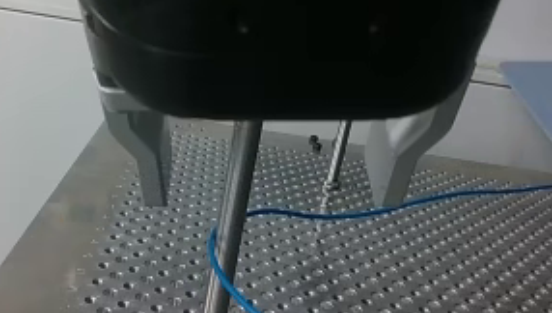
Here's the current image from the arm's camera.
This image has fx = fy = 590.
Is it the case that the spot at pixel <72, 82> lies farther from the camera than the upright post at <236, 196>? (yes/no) Yes
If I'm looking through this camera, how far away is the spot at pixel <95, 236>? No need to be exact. 42 cm
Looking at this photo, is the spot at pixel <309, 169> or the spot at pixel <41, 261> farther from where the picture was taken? The spot at pixel <309, 169>
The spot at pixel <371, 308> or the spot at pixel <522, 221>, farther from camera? The spot at pixel <522, 221>
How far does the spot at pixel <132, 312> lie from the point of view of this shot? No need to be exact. 34 cm
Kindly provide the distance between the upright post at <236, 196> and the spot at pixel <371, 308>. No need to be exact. 20 cm
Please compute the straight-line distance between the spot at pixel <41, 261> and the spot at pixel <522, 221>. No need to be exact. 46 cm
